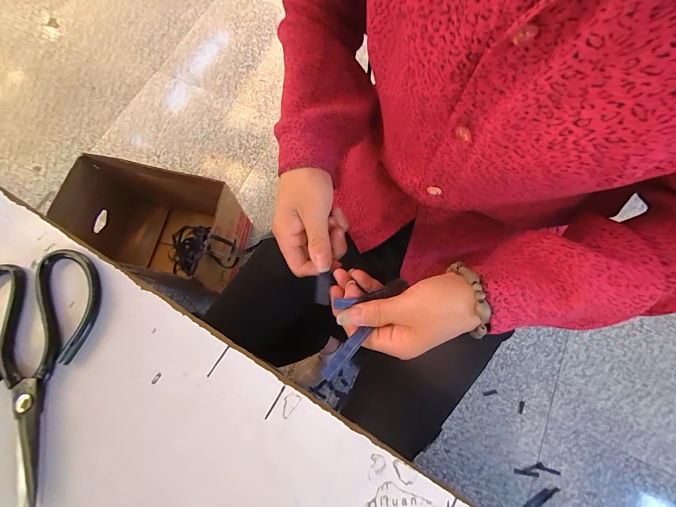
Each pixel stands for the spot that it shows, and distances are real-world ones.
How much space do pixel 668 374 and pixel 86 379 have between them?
56.65 inches

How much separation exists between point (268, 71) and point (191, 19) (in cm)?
43.3

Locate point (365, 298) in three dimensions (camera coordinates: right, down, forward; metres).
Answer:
(0.023, 0.039, 0.281)

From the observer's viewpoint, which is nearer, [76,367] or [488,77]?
[488,77]

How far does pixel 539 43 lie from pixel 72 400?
387 mm

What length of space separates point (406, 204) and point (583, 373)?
991mm

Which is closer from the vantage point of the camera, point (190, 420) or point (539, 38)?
point (539, 38)

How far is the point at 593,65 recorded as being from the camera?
0.15 meters

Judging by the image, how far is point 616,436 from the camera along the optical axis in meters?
0.94

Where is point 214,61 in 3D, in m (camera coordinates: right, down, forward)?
(-0.512, -0.794, 1.346)

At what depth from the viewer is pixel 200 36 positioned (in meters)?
1.39

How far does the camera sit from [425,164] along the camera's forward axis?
29.2 cm

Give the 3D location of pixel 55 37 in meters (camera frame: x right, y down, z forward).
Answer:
(-1.188, -0.908, 1.367)

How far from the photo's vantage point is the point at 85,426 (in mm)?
241

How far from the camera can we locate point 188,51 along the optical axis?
1370 mm

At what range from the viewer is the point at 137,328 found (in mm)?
271

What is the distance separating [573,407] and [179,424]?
113.6cm

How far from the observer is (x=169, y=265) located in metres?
1.08

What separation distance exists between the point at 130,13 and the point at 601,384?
7.425 ft

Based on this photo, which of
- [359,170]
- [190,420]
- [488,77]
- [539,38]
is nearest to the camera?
[539,38]

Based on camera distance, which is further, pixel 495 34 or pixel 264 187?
pixel 264 187

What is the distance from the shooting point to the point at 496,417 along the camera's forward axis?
96.4cm

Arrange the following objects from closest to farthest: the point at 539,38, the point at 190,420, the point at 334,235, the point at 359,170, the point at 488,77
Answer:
1. the point at 539,38
2. the point at 488,77
3. the point at 190,420
4. the point at 334,235
5. the point at 359,170
